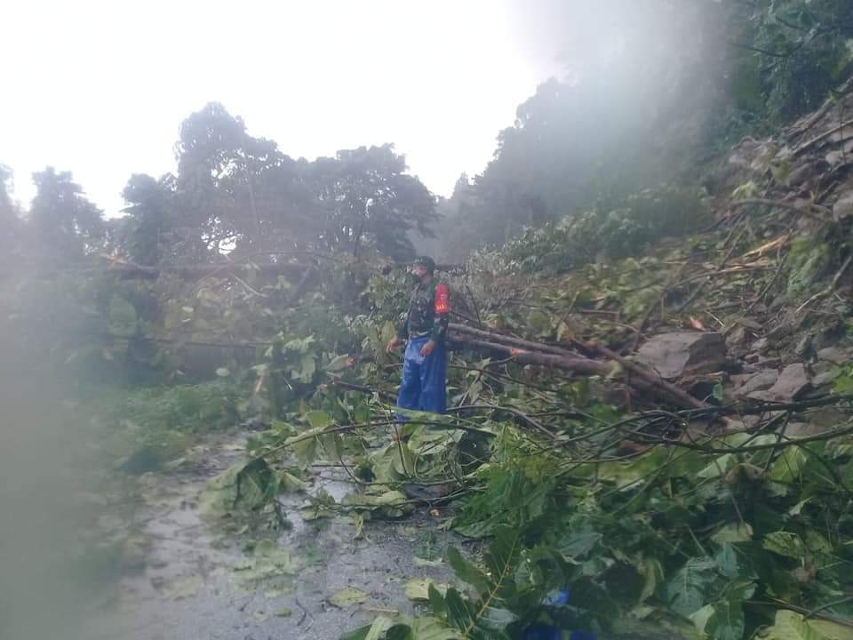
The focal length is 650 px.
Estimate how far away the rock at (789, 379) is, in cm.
391.4
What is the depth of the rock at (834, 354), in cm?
417.2
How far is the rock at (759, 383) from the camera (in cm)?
438.3
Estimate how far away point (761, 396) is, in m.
4.057
